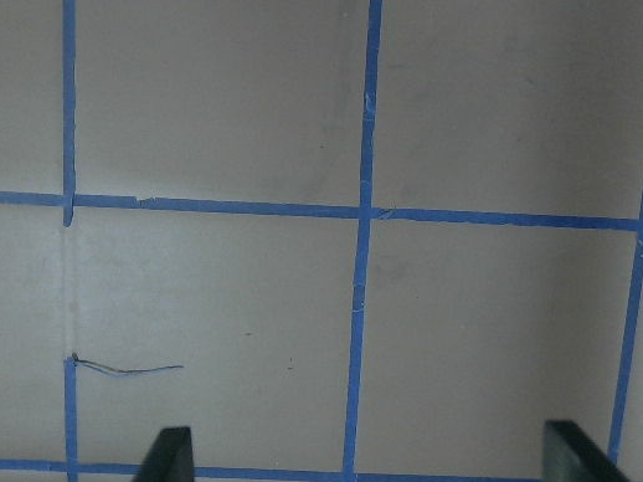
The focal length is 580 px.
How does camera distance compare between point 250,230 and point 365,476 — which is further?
point 365,476

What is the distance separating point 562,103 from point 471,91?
0.077m

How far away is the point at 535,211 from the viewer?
0.489 m

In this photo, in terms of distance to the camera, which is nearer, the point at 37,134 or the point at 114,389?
the point at 37,134

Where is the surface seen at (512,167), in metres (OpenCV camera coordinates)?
(0.160, -0.062, 0.482)

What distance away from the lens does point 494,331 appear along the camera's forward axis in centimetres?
50.7

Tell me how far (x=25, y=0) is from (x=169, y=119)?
0.474 feet

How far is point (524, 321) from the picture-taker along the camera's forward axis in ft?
1.659

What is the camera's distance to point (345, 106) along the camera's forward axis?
0.471 metres

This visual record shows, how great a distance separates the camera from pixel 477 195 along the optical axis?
0.486 m

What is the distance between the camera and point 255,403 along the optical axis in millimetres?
514

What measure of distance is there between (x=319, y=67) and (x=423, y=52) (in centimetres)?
8.5

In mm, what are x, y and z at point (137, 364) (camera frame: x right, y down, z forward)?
(-161, 108, 504)

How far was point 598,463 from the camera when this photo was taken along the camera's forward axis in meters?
0.123

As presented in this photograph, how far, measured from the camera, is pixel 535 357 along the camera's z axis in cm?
51.1

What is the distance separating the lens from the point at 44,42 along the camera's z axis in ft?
1.499

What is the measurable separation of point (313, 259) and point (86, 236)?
0.192 metres

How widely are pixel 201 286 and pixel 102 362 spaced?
4.35 inches

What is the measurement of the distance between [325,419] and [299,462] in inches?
1.88

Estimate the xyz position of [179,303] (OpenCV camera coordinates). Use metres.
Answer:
(-0.122, 0.054, 0.496)

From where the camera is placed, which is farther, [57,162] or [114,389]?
[114,389]
